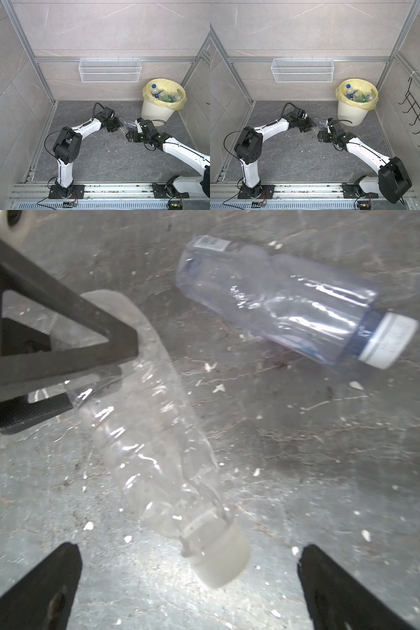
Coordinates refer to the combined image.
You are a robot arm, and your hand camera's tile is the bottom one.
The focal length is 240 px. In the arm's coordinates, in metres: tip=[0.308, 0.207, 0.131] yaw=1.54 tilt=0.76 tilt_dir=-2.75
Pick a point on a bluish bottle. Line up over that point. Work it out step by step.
Bluish bottle: at (279, 301)
Where the gripper would land: (238, 511)
Error right in the picture ≈ 0.046 m
Error up in the picture ≈ 0.142 m
Picture right, in the arm's axes = (cos(yaw), sin(yaw)) = (cos(1.54), sin(1.54)) = (0.031, 1.000)
Picture up, in the arm's axes = (-sin(yaw), cos(yaw)) = (-1.000, 0.031)
Move = error right × picture right + error up × picture up = 0.046 × (0.031, 1.000) + 0.142 × (-1.000, 0.031) = (-0.141, 0.050) m
Target = tip + move = (0.308, 0.207) + (-0.141, 0.050) = (0.167, 0.257) m
Length of the move = √((-0.141)² + 0.050²) = 0.150 m
Lined up before moving (within 0.02 m)? 0.150 ≥ 0.02, so no
